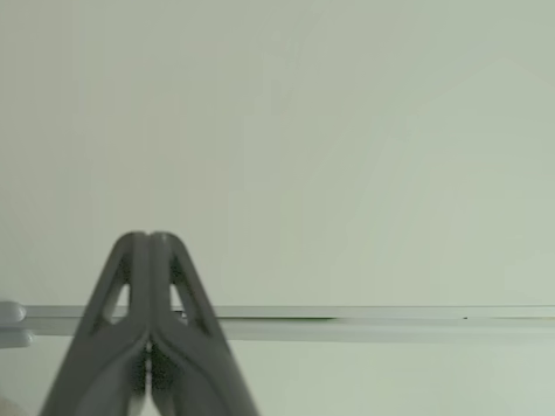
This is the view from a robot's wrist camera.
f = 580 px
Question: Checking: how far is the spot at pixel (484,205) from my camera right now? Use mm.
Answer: 771

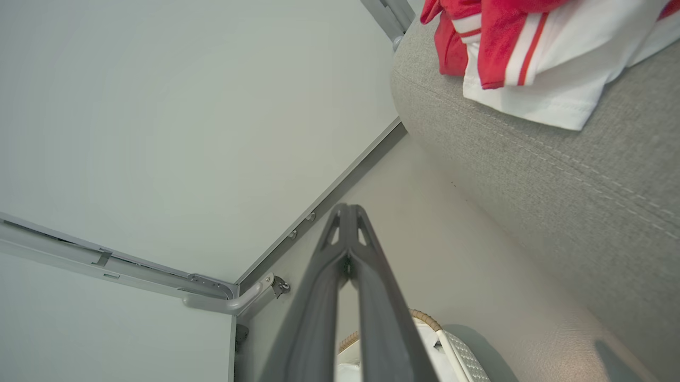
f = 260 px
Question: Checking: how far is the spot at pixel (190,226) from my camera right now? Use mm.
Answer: 774

